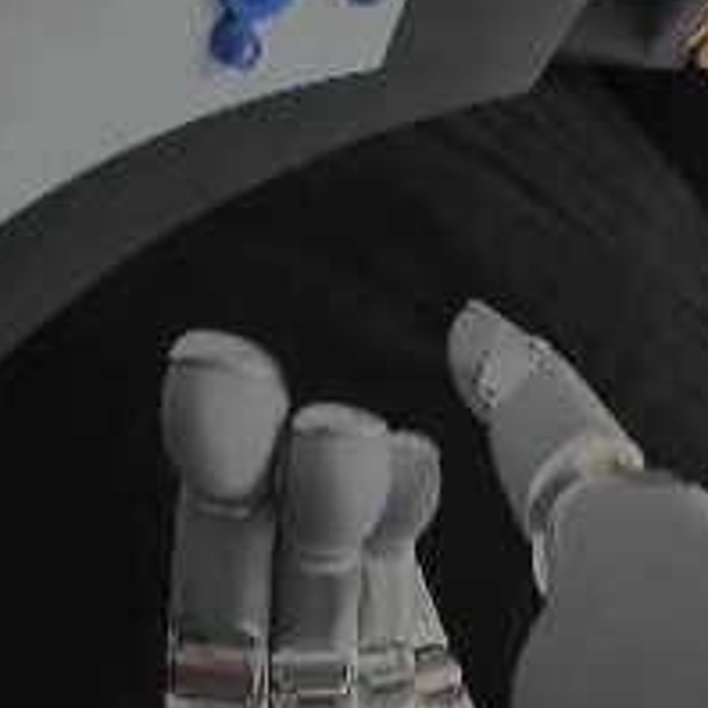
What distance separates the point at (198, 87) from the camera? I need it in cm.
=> 25.6
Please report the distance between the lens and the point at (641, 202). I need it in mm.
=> 1737
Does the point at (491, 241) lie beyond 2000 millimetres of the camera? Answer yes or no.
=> No
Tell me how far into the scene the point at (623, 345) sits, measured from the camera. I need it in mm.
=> 1179
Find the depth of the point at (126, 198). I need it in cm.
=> 27.0
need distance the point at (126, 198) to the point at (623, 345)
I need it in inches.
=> 48.8
